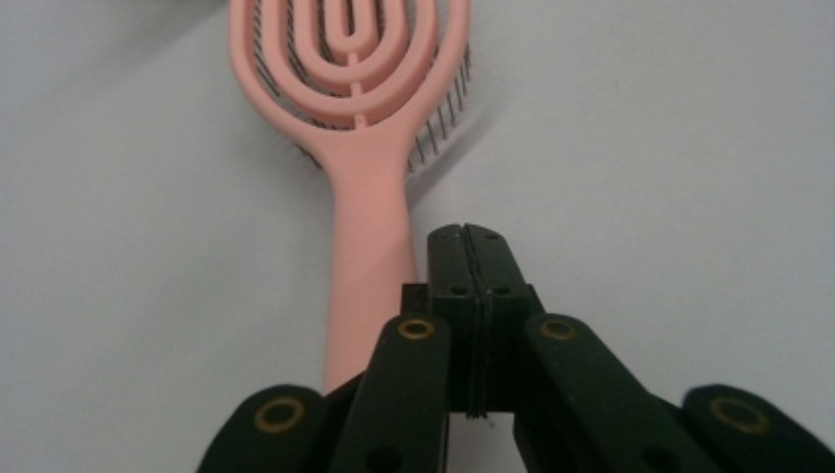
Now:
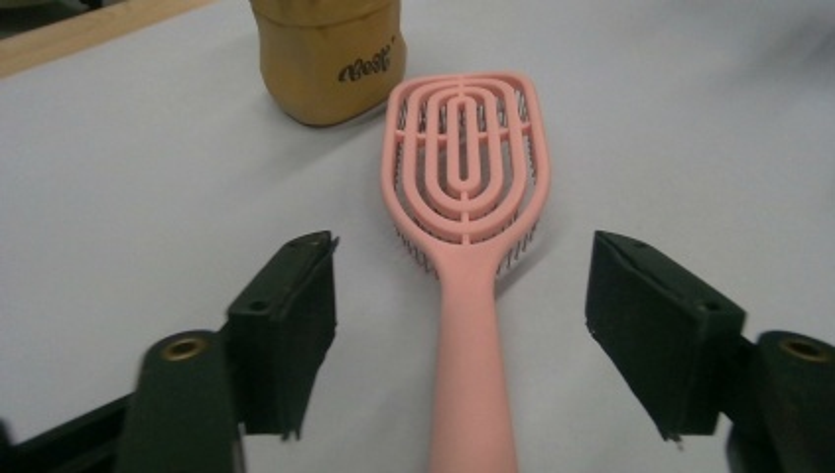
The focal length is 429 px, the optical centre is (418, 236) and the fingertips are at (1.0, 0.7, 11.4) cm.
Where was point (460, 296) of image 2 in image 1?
[355, 204]
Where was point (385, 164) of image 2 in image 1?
[234, 31]
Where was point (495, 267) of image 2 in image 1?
[404, 155]
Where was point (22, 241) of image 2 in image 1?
out of view
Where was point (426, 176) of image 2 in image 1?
[296, 38]
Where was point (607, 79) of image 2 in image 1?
out of view
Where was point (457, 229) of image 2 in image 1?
[346, 109]
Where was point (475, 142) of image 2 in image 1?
out of view
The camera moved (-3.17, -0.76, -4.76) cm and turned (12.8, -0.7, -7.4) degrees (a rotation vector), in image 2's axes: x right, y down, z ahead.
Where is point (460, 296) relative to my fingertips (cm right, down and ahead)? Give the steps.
Match in image 1: (355, 204)
Lens distortion: small
Without the rotation = (355, 204) rotated by (-12.8, 0.7, 7.4) degrees = (358, 292)
Parallax in x = 358 − 460 = -102 px
Pixels from centre = 358 − 418 = -60 px
Depth = (focal length × move right − pixels from centre × move ahead) ÷ parallax = (429 × (-3.17) − (-60) × (-4.76)) ÷ (-102) = (-1359.93 − 285.6) ÷ (-102) = -1645.53 ÷ (-102) = 16.1 cm
Right of the camera = (x − centre x) × depth ÷ focal length = (460 − 418) × 16.1 ÷ 429 = 1.6 cm
Down from the camera = (y − centre y) × depth ÷ focal length = (296 − 236) × 16.1 ÷ 429 = 2.3 cm
Offset = (right, down, depth) − fingertips = (1.6, 2.3, 16.1) − (1.0, 0.7, 11.4) = (0.6, 1.6, 4.7) cm
Is that point where the fingertips would close? no
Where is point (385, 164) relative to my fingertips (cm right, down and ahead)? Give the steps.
Match in image 1: (234, 31)
Lens distortion: small
Without the rotation = (234, 31) rotated by (-12.8, 0.7, 7.4) degrees = (274, 120)
Parallax in x = 274 − 385 = -111 px
Pixels from centre = 274 − 418 = -144 px
Depth = (focal length × move right − pixels from centre × move ahead) ÷ parallax = (429 × (-3.17) − (-144) × (-4.76)) ÷ (-111) = (-1359.93 − 685.44) ÷ (-111) = -2045.37 ÷ (-111) = 18.4 cm
Right of the camera = (x − centre x) × depth ÷ focal length = (385 − 418) × 18.4 ÷ 429 = -1.4 cm
Down from the camera = (y − centre y) × depth ÷ focal length = (164 − 236) × 18.4 ÷ 429 = -3.1 cm
Offset = (right, down, depth) − fingertips = (-1.4, -3.1, 18.4) − (1.0, 0.7, 11.4) = (-2.4, -3.8, 7.0) cm
Is that point where the fingertips would close? no
